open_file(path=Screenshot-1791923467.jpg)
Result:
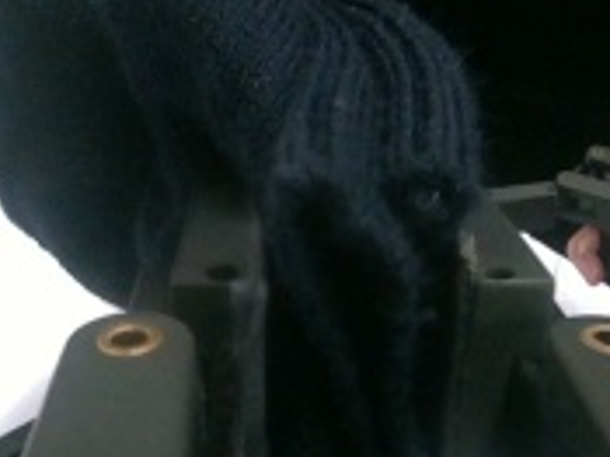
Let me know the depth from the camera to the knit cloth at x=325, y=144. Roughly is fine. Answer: It's about 9 cm away.
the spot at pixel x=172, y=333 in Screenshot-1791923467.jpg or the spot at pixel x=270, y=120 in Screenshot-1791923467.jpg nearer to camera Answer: Should be the spot at pixel x=172, y=333 in Screenshot-1791923467.jpg.
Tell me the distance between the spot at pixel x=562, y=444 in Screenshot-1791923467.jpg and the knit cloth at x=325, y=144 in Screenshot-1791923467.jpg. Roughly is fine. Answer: ~4 cm
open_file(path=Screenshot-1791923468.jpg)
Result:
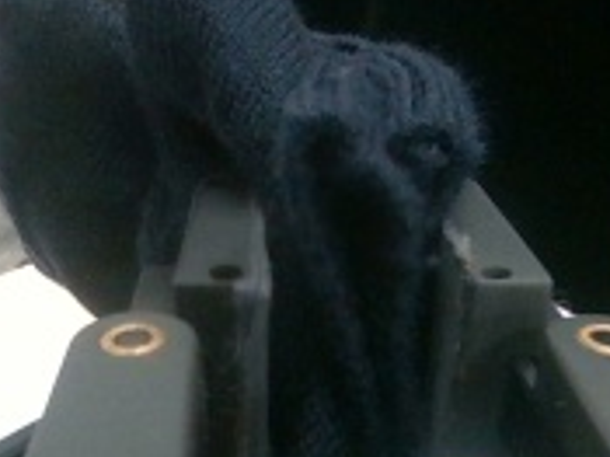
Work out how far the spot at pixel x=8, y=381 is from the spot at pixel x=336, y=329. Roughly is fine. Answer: 41 cm or so.
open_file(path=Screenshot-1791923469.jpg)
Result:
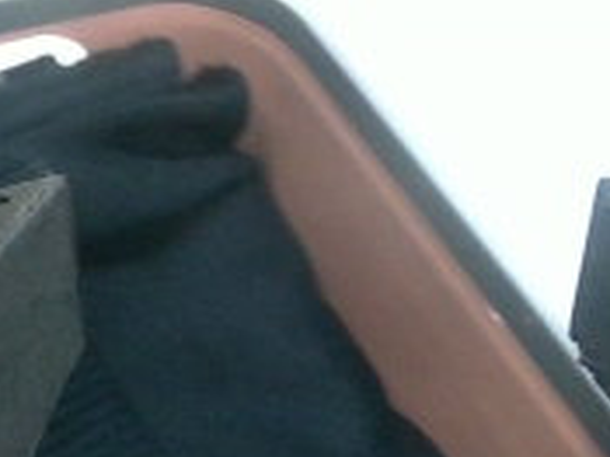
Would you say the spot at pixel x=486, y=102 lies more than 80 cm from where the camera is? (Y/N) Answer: N
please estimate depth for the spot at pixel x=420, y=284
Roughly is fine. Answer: Roughly 20 cm from the viewpoint.
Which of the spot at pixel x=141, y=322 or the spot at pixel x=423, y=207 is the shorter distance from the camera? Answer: Pretty sure it's the spot at pixel x=423, y=207.
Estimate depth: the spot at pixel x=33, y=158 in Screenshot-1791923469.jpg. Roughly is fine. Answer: About 22 cm.
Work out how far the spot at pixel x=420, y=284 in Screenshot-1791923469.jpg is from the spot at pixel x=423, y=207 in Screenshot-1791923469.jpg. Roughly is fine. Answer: I get 2 cm.
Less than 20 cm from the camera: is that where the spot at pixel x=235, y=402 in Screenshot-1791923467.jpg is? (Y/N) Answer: Y
